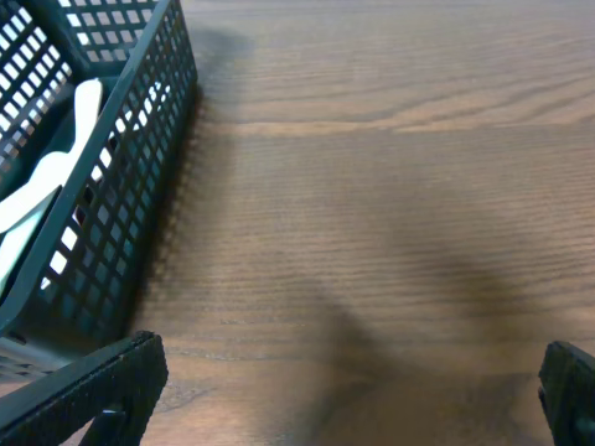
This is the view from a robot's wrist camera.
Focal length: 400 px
[request] how far up or down should you move the gripper, in its own frame, to line up on the black basket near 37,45 in cm? Just the number. Count down as positive.
[reply] -6.7
[request] Along the gripper's axis, how far is the white utensil near 10,211 ahead of the jaws in cm? Just the number.
[reply] 16.1
[request] lateral offset of the black basket from the end effector's fingertips. I need it in cm. Just the number. Count right as positive.
[reply] -24.4
[request] Lateral offset, tool tip to the white utensil near 10,211 in cm? Just the number. Positive means right.
[reply] -21.8
[request] How much approach distance remains between the fingertips and the black basket in cm? Just the number.
[reply] 26.4
